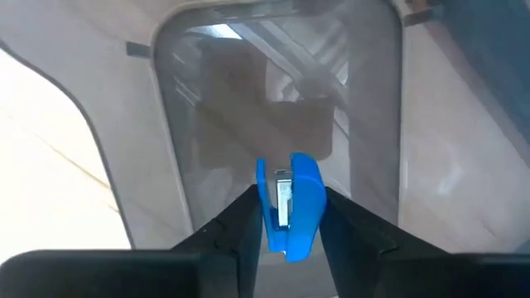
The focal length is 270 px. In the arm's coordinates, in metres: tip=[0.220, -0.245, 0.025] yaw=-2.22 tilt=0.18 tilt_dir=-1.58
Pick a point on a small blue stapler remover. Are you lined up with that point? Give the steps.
Small blue stapler remover: at (291, 219)
Spot straight below the gripper: (291, 196)
Error right in the picture ≈ -0.004 m
Error up in the picture ≈ -0.001 m
Picture right, in the arm's axes = (cos(yaw), sin(yaw)) = (cos(-2.22), sin(-2.22)) = (-0.605, -0.797)
Picture up, in the arm's axes = (-sin(yaw), cos(yaw)) = (0.797, -0.605)
Move = error right · picture right + error up · picture up = -0.004 · (-0.605, -0.797) + (-0.001) · (0.797, -0.605) = (0.002, 0.004) m
Target = tip + move = (0.220, -0.245) + (0.002, 0.004) = (0.222, -0.241) m
Length of the move = √(0.002² + 0.004²) = 0.004 m
Lined up (within 0.02 m)? 0.004 < 0.02, so yes
